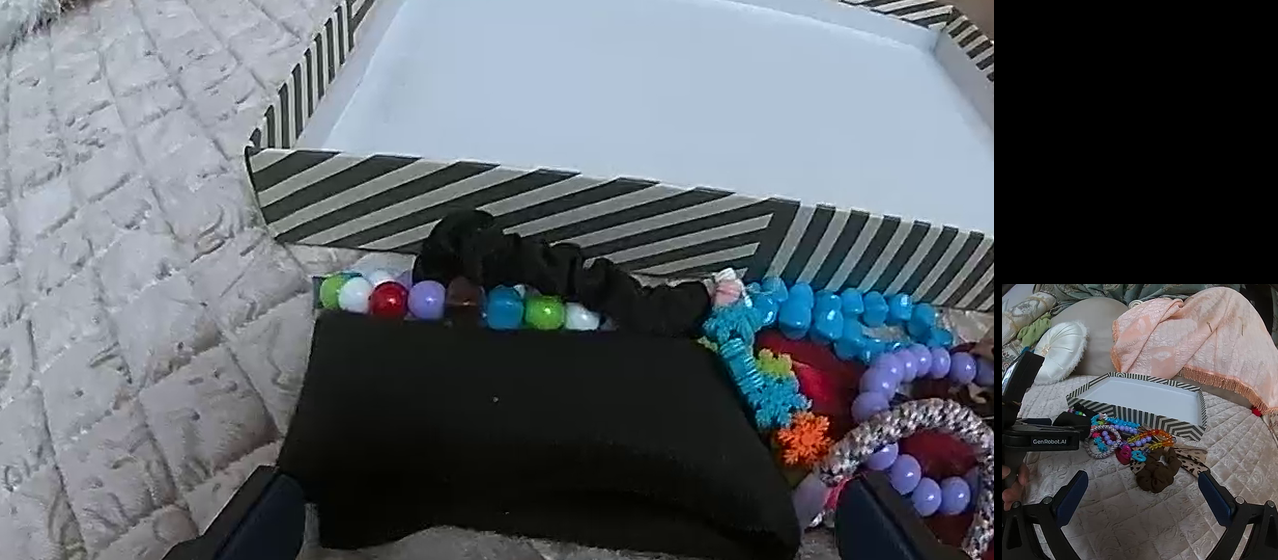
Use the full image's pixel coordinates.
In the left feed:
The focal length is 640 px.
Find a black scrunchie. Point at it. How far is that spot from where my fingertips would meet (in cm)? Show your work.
Where the fingertips would meet: at (566, 473), depth ≈ 13.1 cm
Black scrunchie: at (569, 270), depth ≈ 14.9 cm
Forward = object depth − fingertip depth = 14.9 − 13.1 = 1.8 cm
Right of the fingertips ≈ 0.0 cm
Down from the fingertips ≈ -4.3 cm
Total distance = √(forward² + right² + down²) = √(1.8² + 0.0² + (-4.3)²) = 4.7 cm
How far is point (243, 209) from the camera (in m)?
0.194
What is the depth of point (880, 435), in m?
0.120
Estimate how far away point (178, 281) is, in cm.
17.2
